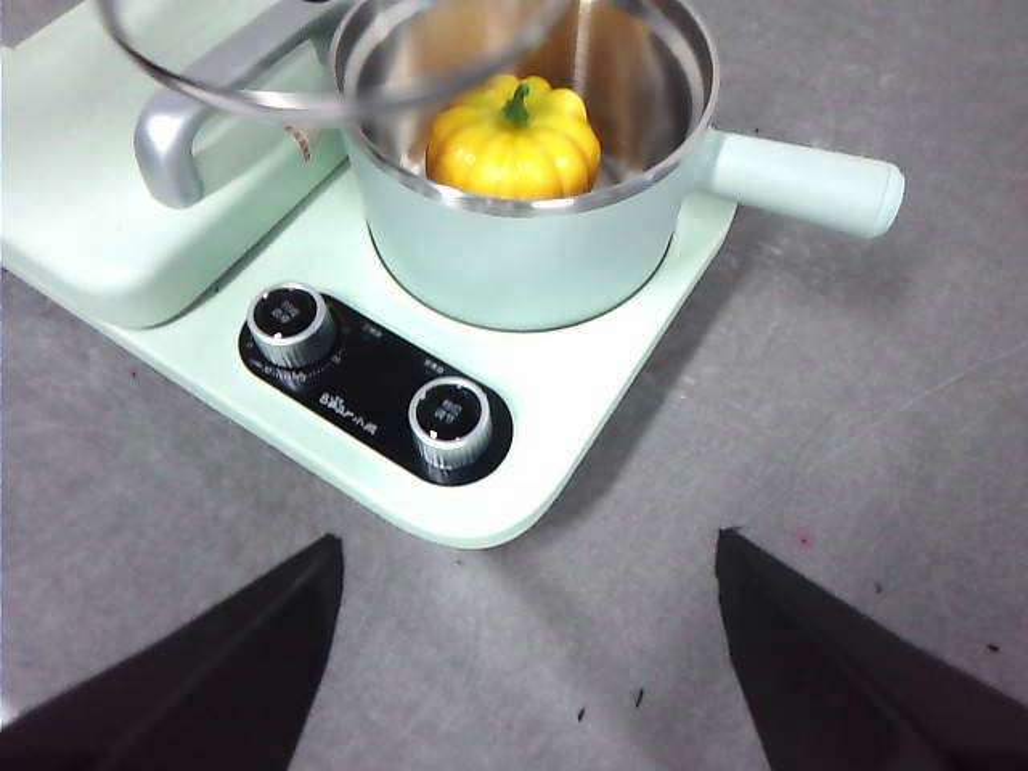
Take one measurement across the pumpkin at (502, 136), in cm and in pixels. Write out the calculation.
Physical size ≈ 7.7 cm
Edge pixels: (430, 132), (600, 143)
Apparent size = √((600 − 430)² + (143 − 132)²) = 170 px
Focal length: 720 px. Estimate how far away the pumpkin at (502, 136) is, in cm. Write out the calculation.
Distance = focal length × physical size / apparent size = 720 × 7.7 / 170 = 32.6 cm
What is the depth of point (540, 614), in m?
0.327
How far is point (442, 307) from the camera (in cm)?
33.0
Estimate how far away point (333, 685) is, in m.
0.311
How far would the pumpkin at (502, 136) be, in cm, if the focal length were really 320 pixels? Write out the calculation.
Distance = focal length × physical size / apparent size = 320 × 7.7 / 170 = 14.5 cm
